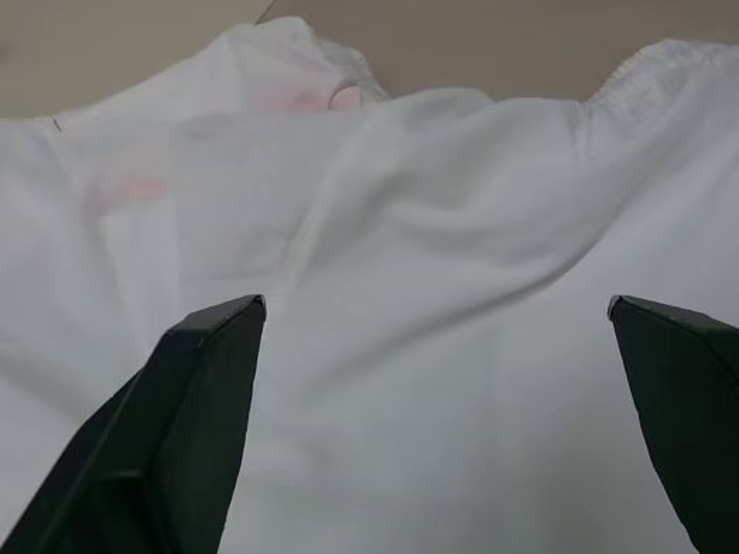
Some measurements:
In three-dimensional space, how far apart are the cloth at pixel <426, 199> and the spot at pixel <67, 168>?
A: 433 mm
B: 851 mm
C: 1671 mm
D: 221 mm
D

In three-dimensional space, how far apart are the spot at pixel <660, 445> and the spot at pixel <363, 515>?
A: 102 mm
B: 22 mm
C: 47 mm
A

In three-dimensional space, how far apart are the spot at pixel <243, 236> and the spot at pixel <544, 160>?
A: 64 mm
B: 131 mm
B

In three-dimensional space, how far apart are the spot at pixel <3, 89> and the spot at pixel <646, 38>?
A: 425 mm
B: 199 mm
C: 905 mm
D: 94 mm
A

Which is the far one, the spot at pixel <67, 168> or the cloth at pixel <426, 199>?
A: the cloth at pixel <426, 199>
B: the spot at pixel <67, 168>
B

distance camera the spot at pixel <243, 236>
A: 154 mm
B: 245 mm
B

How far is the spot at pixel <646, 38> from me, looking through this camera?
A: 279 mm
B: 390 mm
A

